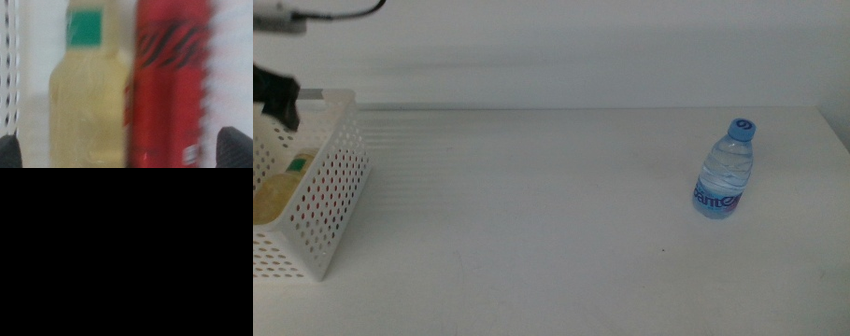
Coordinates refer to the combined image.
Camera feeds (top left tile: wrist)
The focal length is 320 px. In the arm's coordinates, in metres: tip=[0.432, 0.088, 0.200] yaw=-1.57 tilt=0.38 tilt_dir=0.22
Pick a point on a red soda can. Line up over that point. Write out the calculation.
Red soda can: at (168, 89)
Spot straight below the gripper: (132, 116)
Offset right in the image ≈ 0.025 m
Offset up in the image ≈ 0.020 m
Image right, in the arm's axes = (cos(yaw), sin(yaw)) = (cos(-1.57), sin(-1.57)) = (0.001, -1.000)
Image up, in the arm's axes = (-sin(yaw), cos(yaw)) = (1.000, 0.001)
Move = offset right · image right + offset up · image up = 0.025 · (0.001, -1.000) + 0.020 · (1.000, 0.001) = (0.020, -0.025) m
Goal = tip + move = (0.432, 0.088) + (0.020, -0.025) = (0.452, 0.063) m
Length of the move = √(0.020² + (-0.025)²) = 0.032 m
Lined up to begin with (within 0.02 m)? 0.032 ≥ 0.02, so no
